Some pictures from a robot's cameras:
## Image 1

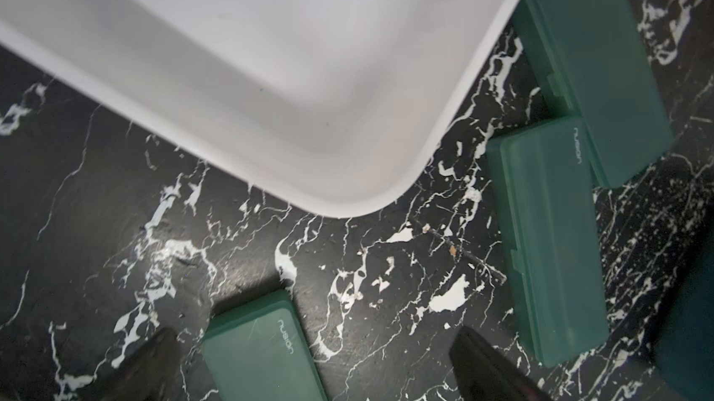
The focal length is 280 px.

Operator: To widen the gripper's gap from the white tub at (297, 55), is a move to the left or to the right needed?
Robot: right
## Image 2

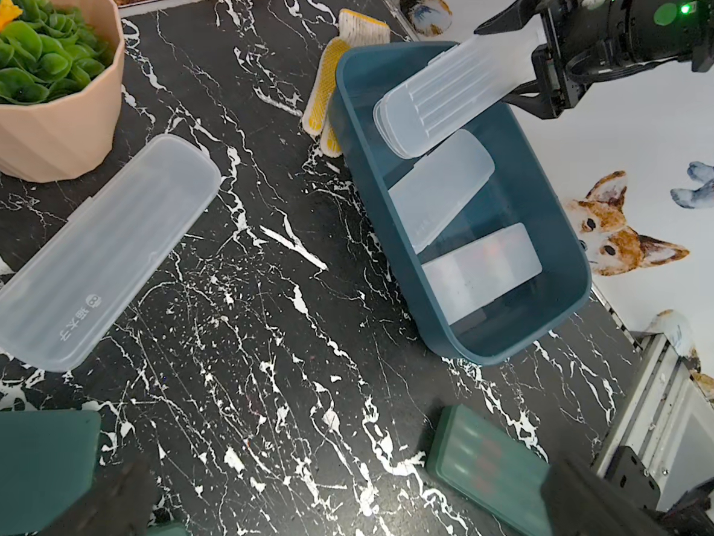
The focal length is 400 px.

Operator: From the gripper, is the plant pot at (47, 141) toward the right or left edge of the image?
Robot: left
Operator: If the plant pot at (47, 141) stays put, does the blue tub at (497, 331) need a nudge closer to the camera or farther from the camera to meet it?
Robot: closer
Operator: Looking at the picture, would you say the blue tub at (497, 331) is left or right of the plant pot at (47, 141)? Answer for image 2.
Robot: right
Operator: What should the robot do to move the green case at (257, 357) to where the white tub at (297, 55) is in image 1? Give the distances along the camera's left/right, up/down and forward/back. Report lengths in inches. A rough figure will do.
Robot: right by 1 inch; up by 8 inches; back by 0 inches
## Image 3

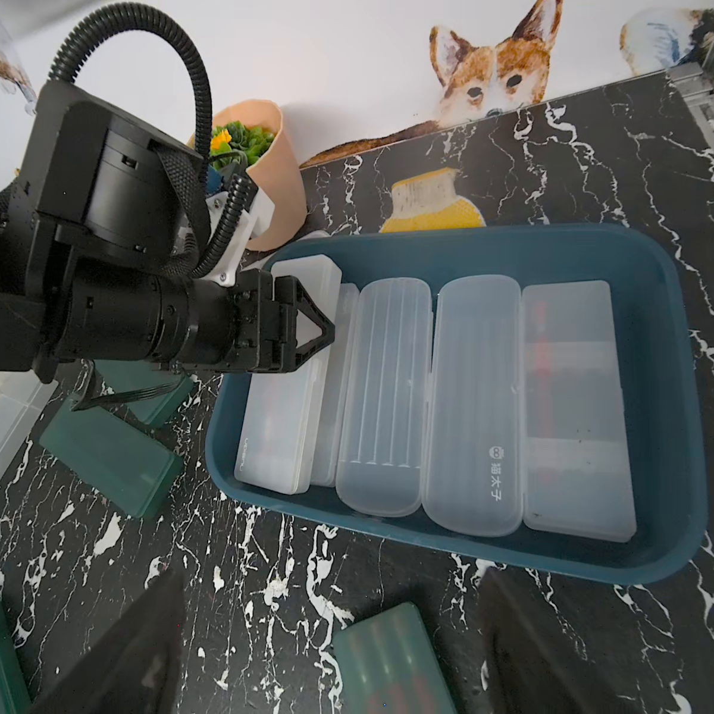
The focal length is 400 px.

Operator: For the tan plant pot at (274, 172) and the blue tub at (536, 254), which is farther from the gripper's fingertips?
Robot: the tan plant pot
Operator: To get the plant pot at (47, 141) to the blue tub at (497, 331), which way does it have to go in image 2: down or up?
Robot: down
